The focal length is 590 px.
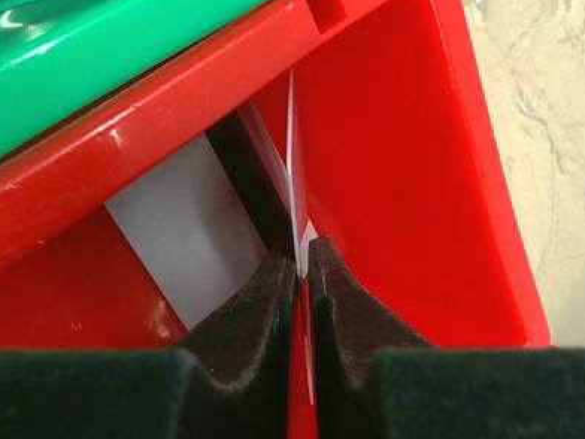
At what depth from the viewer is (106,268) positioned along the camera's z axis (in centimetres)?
15.6

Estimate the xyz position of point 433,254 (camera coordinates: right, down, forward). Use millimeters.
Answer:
(38, 9, 159)

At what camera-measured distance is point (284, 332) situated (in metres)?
0.087

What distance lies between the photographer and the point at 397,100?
13.2 centimetres

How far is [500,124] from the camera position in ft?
0.876

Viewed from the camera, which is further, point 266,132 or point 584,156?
point 584,156

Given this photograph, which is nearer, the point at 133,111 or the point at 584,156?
the point at 133,111

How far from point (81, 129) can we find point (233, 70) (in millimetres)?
24

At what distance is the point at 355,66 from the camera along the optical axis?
0.437 ft

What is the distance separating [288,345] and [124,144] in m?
0.035

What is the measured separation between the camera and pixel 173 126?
8.0 cm

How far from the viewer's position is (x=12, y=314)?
5.66 inches

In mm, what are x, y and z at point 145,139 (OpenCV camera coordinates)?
(-20, -11, 78)

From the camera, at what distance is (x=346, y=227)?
179 mm

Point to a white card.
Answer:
(293,150)

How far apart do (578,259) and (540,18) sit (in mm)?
141

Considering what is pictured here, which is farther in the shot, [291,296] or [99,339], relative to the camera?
[99,339]

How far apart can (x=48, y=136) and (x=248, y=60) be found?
0.099ft
